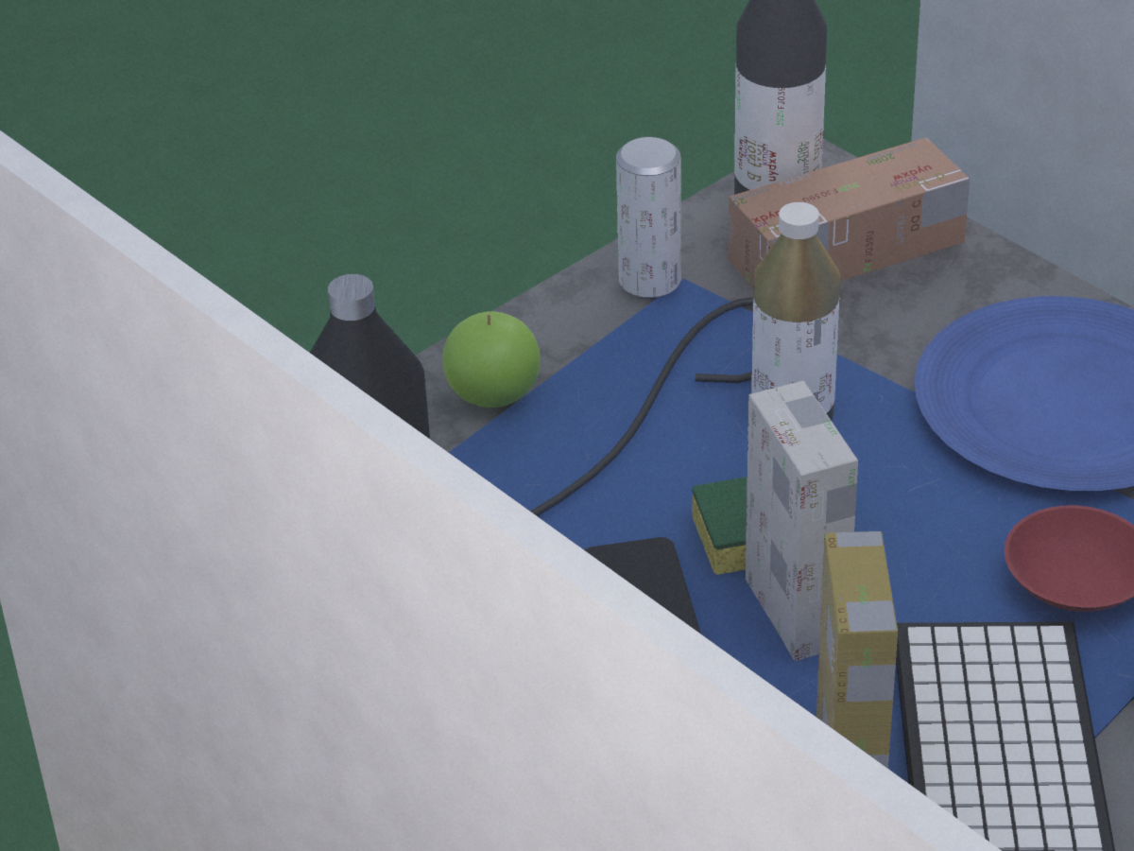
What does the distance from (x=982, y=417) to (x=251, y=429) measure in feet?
2.524

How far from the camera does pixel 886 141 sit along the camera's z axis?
376.6 centimetres

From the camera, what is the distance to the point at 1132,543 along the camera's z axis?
193.2 cm

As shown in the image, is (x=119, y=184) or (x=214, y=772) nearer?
(x=214, y=772)

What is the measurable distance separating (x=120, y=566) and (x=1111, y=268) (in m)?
1.076

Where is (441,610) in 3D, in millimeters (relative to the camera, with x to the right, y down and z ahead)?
(-68, 101, 1417)

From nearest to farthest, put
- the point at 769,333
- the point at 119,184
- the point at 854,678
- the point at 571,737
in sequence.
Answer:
the point at 571,737
the point at 854,678
the point at 769,333
the point at 119,184

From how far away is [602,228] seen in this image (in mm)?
3624

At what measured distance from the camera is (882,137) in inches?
148.56

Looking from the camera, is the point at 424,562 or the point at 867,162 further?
the point at 867,162

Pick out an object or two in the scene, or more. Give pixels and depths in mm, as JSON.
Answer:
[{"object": "box", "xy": [794, 508], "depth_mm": 1792}]

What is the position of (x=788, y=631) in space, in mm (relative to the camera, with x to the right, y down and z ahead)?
(159, 148, 1872)

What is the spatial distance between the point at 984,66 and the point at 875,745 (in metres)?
0.917

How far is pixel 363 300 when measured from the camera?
1.709 meters

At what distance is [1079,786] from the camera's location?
1.755 m

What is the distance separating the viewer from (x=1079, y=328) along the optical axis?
214.4cm

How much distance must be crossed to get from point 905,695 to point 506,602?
0.553 m

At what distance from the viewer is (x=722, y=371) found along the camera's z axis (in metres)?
2.131
